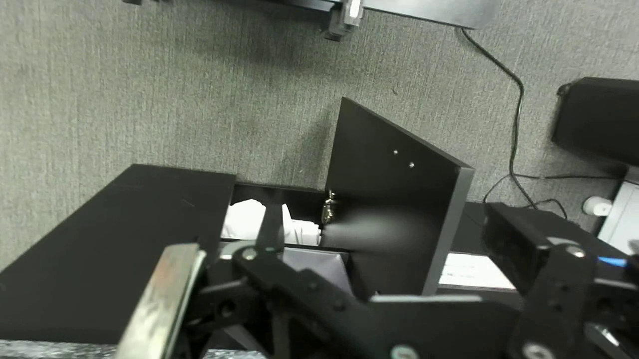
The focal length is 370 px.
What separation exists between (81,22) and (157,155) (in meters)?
0.439

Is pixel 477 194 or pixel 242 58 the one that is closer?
pixel 242 58

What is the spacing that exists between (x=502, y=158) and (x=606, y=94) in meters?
0.360

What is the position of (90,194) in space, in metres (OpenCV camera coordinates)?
(-0.777, 0.048, 1.240)

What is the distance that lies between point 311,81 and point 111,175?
29.14 inches

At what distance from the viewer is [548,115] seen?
1.327m

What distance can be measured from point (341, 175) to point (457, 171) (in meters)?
0.599

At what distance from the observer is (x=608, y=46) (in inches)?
50.11

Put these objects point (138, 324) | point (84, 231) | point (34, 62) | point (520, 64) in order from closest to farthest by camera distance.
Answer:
point (138, 324) < point (84, 231) < point (34, 62) < point (520, 64)

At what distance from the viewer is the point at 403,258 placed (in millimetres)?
580

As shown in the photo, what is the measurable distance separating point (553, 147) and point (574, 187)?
7.98 inches

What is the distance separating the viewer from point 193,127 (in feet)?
3.958

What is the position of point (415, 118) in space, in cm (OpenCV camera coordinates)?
(33.4, -21.5, 127.7)

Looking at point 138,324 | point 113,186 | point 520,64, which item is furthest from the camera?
point 520,64

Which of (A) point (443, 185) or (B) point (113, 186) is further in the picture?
(B) point (113, 186)

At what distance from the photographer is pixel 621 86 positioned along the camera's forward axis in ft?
3.695

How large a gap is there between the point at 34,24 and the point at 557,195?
6.127ft

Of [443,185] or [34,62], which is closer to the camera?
[443,185]

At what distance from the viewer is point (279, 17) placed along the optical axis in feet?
3.700

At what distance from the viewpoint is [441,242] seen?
48.0cm

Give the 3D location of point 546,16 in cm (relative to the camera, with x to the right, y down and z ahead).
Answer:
(75.0, -54.4, 121.3)

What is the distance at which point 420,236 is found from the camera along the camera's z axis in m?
0.531

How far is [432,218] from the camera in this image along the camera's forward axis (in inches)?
19.64
